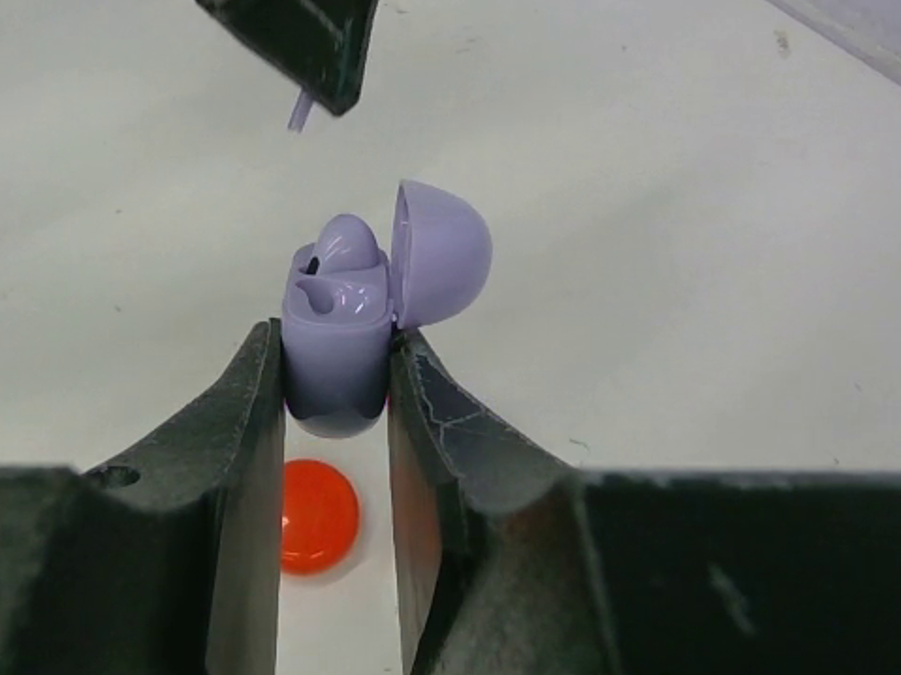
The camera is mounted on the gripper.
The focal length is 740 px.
the lid at pixel [439, 232] distance from viewpoint:
5 inches
sensor-to-lilac earbud at pixel [347, 298] distance:
5 inches
